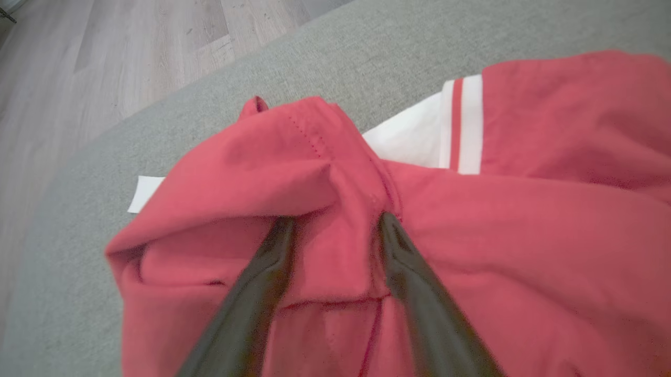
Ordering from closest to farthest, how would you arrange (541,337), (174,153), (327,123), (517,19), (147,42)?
(541,337) < (327,123) < (517,19) < (174,153) < (147,42)

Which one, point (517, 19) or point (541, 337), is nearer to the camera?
point (541, 337)

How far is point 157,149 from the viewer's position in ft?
0.613

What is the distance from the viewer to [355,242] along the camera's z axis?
0.090 meters

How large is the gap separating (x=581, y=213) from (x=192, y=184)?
0.396ft

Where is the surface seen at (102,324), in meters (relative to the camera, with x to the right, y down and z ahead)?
(-0.133, 0.071, 0.139)

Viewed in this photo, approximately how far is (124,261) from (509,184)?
0.137m

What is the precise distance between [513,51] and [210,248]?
0.570 feet

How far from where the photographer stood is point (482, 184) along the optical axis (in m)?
0.089

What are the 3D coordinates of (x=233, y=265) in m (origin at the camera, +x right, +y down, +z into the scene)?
(-0.035, 0.022, 0.088)

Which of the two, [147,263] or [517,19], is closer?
[147,263]

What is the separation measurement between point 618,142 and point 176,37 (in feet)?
4.159

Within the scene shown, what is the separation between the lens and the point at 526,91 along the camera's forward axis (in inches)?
3.65

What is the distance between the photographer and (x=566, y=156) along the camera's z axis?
78mm

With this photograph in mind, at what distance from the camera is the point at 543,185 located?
0.259ft

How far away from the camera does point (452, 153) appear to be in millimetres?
99

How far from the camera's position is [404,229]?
98mm

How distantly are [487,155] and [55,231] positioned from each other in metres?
0.296

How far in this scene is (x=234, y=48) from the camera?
83.5 centimetres

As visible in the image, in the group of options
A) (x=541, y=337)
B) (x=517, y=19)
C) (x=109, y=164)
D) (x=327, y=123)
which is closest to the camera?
(x=541, y=337)

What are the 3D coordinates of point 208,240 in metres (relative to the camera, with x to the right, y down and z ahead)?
(-0.043, 0.014, 0.086)

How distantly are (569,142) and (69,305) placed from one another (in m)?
0.268

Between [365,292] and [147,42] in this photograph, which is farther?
[147,42]
